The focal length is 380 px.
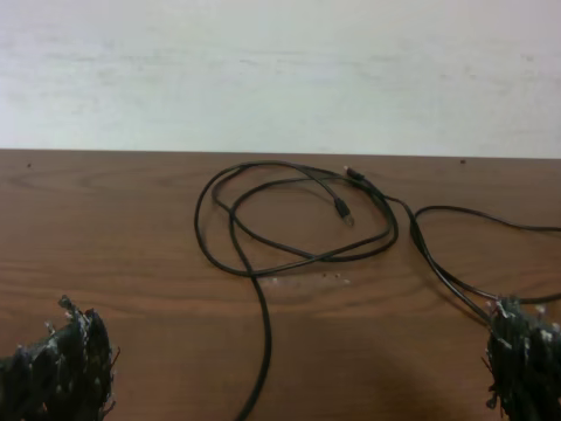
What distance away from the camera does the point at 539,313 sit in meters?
0.321

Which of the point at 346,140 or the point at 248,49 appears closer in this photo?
the point at 248,49

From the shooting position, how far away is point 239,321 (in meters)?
0.318

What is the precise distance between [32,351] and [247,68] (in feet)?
1.737

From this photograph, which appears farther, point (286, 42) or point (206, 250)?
point (286, 42)

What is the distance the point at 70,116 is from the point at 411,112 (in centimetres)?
52.5

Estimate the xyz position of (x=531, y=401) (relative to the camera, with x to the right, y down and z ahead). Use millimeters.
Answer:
(50, 38, 74)

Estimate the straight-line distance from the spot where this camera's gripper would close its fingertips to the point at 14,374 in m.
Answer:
0.057

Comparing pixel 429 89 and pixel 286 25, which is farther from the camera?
pixel 429 89

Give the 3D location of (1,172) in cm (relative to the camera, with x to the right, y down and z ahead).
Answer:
(-39.2, -5.4, 54.1)

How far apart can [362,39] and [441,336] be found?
0.415m

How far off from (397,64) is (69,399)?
57.6 cm

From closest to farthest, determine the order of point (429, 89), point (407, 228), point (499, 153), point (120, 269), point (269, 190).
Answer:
point (120, 269)
point (407, 228)
point (269, 190)
point (429, 89)
point (499, 153)

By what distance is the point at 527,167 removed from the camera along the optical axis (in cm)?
59.3

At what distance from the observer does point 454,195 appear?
50.7cm

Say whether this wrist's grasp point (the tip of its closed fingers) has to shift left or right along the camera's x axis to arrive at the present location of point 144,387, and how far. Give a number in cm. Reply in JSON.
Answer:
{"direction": "left", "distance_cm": 9.7}

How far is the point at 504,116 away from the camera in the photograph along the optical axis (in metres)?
0.594

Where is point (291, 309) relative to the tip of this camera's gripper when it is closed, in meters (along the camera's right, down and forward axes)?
(0.007, 0.051, 0.233)

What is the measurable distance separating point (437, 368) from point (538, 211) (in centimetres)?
31.6

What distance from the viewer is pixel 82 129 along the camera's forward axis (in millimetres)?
593

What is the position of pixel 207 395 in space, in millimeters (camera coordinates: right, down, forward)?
(-50, 127, 261)

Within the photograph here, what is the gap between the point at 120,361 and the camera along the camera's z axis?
284 millimetres

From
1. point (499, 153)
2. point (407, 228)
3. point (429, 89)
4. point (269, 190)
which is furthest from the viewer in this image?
point (499, 153)

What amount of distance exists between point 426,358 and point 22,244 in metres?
0.407

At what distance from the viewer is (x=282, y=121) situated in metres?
0.591

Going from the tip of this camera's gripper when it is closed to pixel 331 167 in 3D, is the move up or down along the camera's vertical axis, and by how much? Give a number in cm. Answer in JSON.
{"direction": "up", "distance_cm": 10.0}

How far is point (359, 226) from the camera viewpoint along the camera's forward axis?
441 mm
